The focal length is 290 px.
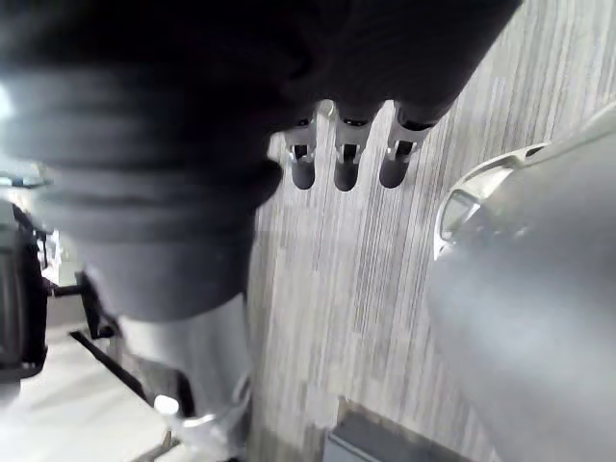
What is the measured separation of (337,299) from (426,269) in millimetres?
232

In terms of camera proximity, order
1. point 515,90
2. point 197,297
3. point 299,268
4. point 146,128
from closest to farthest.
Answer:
point 146,128
point 197,297
point 515,90
point 299,268

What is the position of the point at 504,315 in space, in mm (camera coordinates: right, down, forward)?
(87, 31, 124)

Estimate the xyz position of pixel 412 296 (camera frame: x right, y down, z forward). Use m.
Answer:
(0.246, 0.121, 0.637)

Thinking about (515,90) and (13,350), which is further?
(13,350)

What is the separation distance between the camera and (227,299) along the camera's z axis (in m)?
0.071

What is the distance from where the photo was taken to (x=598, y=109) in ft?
1.477

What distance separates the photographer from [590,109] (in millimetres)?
456

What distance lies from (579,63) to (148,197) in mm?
694

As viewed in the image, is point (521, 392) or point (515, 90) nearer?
point (521, 392)

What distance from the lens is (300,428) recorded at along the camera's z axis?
0.811 m

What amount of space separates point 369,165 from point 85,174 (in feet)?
2.262

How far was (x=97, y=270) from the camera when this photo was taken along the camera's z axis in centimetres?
6.1

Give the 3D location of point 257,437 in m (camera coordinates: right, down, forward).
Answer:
(-0.132, 0.609, 0.903)

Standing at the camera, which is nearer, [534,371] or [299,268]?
[534,371]

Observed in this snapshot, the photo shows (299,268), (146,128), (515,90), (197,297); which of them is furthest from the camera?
(299,268)

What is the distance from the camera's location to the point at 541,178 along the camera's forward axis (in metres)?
0.139

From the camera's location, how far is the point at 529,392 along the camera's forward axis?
0.107 metres

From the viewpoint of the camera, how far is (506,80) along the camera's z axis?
0.522 metres

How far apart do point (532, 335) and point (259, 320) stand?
83.6 cm

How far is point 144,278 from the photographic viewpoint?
61mm

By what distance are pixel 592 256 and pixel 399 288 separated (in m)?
0.579

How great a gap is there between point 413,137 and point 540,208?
64mm
